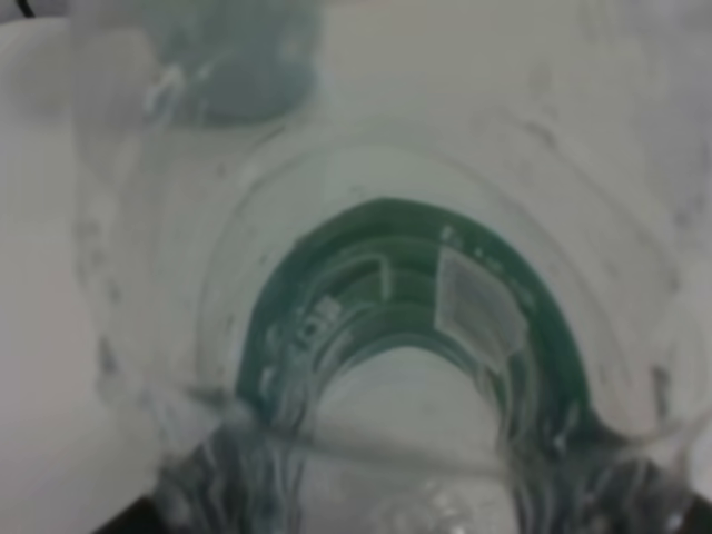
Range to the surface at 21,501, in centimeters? Approx. 14.3 cm.
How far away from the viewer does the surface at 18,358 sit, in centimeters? Approx. 16.8 cm.
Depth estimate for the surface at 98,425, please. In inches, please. Approx. 6.1 in.
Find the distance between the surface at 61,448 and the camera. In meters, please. Approx. 0.151 m.
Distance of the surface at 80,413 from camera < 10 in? Yes.
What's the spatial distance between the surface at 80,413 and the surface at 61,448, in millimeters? Approx. 9 mm.
